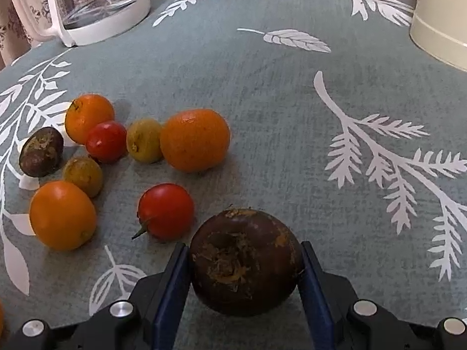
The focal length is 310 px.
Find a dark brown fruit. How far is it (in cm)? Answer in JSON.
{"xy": [247, 269], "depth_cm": 10.0}
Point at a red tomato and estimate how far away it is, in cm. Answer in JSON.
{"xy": [164, 206], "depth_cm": 14.2}
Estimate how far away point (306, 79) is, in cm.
23.0
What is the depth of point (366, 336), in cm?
6.9
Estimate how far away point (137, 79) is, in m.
0.26
